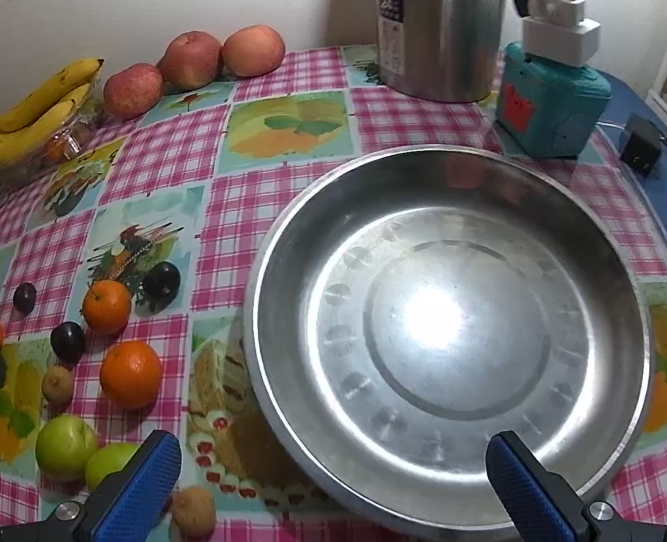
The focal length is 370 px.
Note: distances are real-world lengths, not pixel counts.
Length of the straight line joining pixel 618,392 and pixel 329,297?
Just about 181 mm.
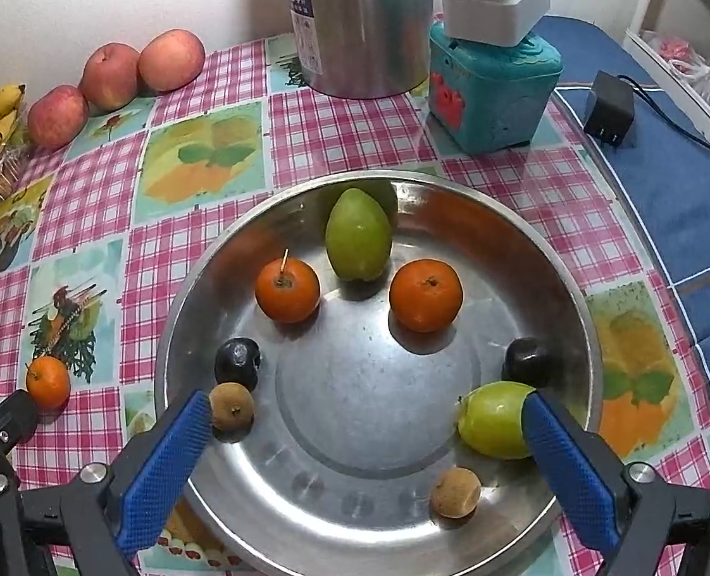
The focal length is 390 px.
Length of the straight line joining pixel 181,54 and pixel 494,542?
Just about 468 mm.
